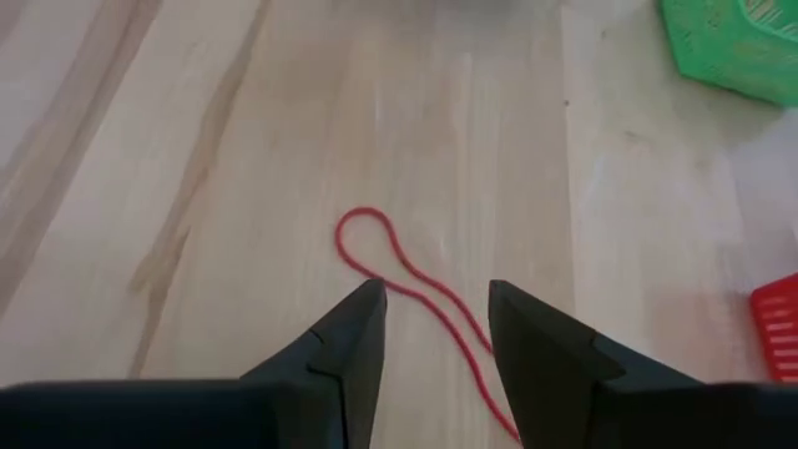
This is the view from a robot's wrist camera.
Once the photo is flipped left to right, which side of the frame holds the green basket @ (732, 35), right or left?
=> left
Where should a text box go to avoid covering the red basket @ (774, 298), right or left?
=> left
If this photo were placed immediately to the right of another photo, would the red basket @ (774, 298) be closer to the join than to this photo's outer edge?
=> no
